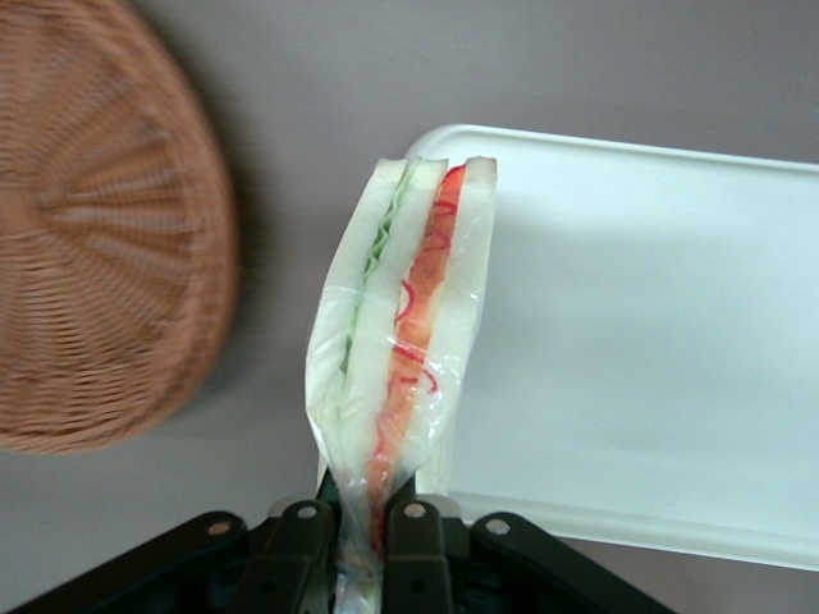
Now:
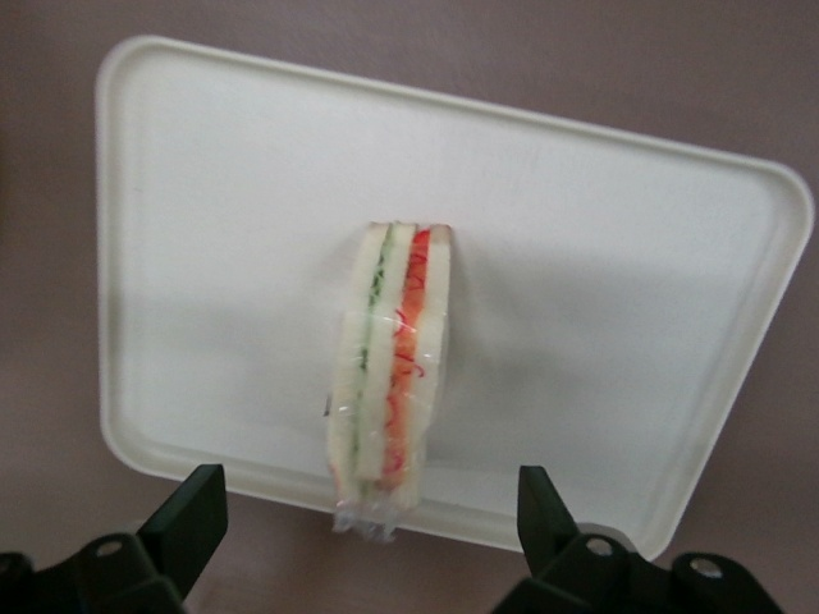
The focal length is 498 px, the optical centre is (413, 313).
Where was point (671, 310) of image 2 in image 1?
out of view
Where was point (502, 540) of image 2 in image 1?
[750, 555]
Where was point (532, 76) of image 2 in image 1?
out of view
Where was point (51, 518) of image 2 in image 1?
hidden
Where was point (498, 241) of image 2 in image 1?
[774, 282]
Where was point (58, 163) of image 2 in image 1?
hidden
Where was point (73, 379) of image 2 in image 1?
hidden
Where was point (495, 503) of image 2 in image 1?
[746, 521]
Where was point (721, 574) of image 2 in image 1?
on the gripper
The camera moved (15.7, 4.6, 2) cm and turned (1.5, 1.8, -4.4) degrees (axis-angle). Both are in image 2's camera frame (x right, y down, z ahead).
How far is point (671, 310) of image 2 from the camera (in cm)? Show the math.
In image 1: out of view, so can't triangulate
Depth ≈ 28.2 cm
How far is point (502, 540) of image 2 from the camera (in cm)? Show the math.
In image 1: (750, 555)
Lens distortion: small
Without the rotation = (750, 555) rotated by (-1.5, -1.8, 4.4) degrees = (712, 591)
Shift in x = 712 − 502 = 210 px
Pixels from centre = 712 − 413 = 299 px
Depth = (focal length × move right − pixels from centre × move ahead) ÷ shift = (498 × 15.7 − 299 × 2) ÷ 210 = (7818.6 − 598) ÷ 210 = 7220.6 ÷ 210 = 34.4 cm
